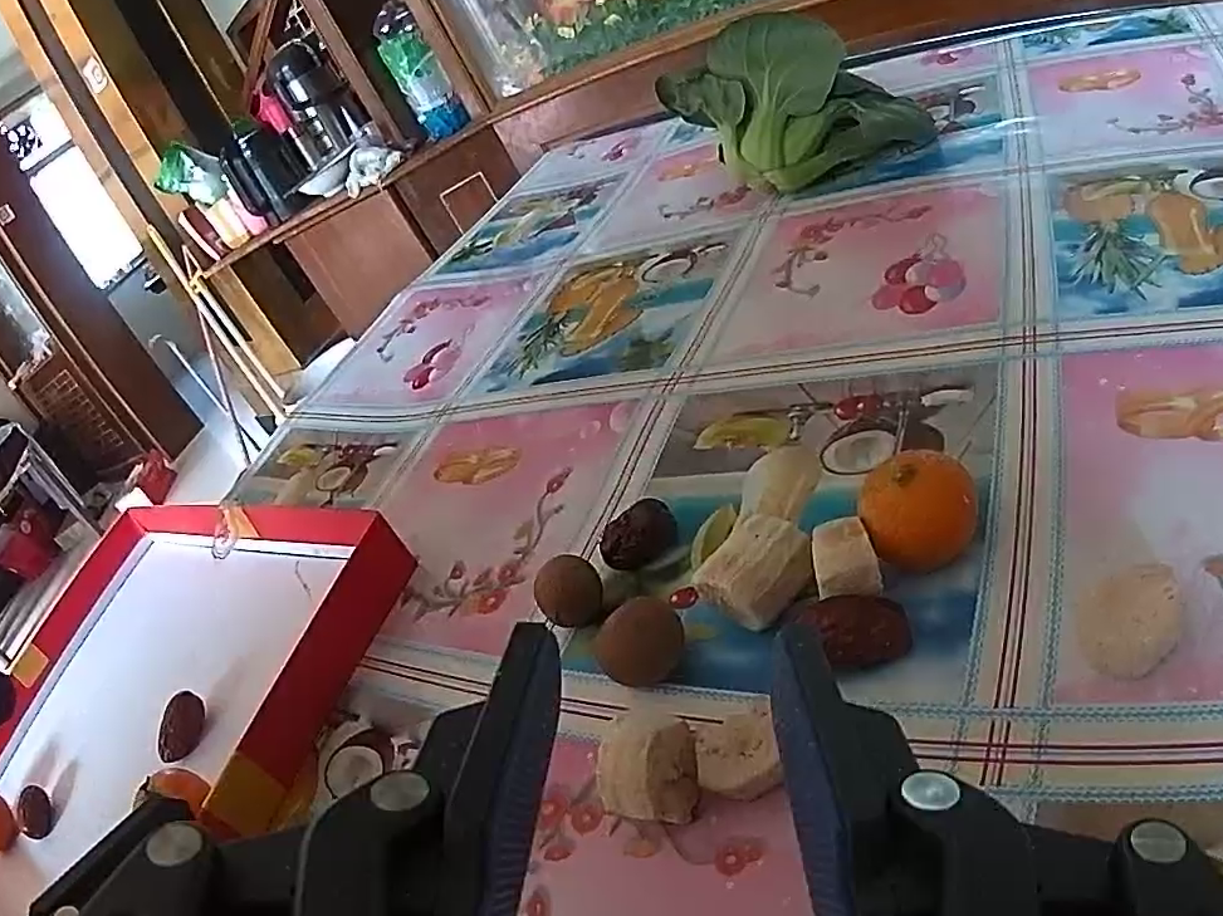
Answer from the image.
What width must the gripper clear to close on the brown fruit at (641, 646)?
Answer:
Roughly 2.5 cm
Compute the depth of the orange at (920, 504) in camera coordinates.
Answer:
Roughly 18.4 cm
